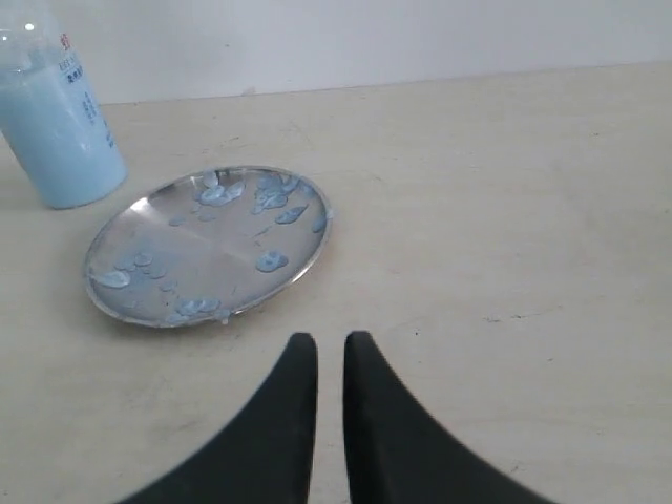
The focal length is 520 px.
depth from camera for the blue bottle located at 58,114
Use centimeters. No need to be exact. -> 46 centimeters
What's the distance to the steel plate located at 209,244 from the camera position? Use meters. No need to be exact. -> 0.43 meters
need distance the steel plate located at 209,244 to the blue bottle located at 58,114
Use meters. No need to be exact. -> 0.18 meters
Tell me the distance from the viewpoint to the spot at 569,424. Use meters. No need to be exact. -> 0.27 meters
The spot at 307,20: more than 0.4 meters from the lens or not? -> yep
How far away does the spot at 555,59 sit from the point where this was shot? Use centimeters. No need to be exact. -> 61 centimeters
